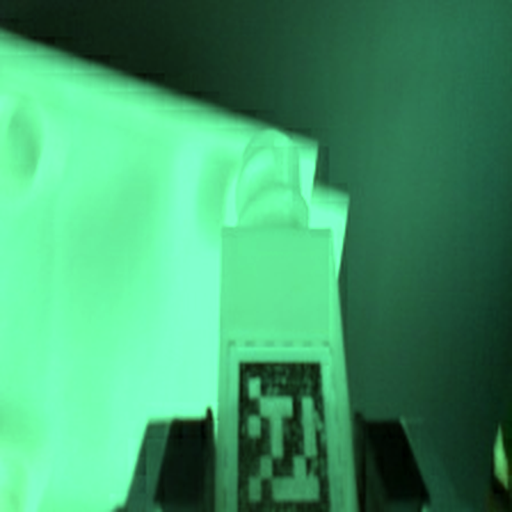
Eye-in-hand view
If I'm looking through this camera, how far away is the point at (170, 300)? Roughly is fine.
around 8 in

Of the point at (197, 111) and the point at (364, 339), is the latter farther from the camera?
yes

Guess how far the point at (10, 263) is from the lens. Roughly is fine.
around 8 in

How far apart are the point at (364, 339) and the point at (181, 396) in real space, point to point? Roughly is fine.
around 5 in

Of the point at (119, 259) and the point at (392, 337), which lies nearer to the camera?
the point at (119, 259)

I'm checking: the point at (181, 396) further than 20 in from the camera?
no

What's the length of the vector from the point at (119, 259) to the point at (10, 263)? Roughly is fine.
around 2 in

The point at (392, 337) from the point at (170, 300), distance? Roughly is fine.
around 6 in

